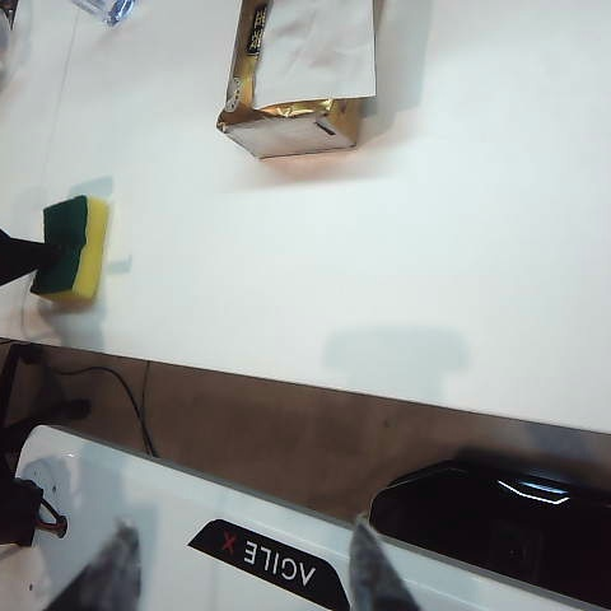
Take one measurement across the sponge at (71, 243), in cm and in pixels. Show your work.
True size ≈ 10.8 cm
Endpoints: (62, 301), (79, 196)
Size in the image = √((79 - 62)² + (301 - 196)²) = 106 px
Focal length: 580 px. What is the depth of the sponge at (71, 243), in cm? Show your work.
Depth = focal length · true size / size in the image = 580 · 10.8 / 106 = 59.1 cm
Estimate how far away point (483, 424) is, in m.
1.12
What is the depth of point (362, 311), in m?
0.40
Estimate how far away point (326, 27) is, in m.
0.39
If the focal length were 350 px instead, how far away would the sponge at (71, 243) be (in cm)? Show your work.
Depth = focal length · true size / size in the image = 350 · 10.8 / 106 = 35.7 cm
